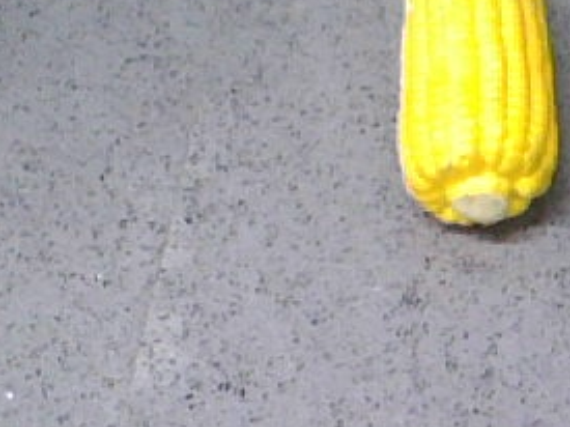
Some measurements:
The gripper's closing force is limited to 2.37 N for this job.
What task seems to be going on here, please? Unclear; possibly approaching the corn
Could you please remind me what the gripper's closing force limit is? The closing force limit is 2.37 N.
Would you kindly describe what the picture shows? A yellow ear of corn, partly cut off by the top edge of the picture, lies on a grey speckled surface.
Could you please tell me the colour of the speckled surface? Grey with dark specks
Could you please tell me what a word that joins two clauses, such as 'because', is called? It is called a conjunction.
Depth to the corn near (479, 32), please. Report lengths in millimeters. The estimated depth of the corn near (479, 32) from the camera is 325 millimeters.
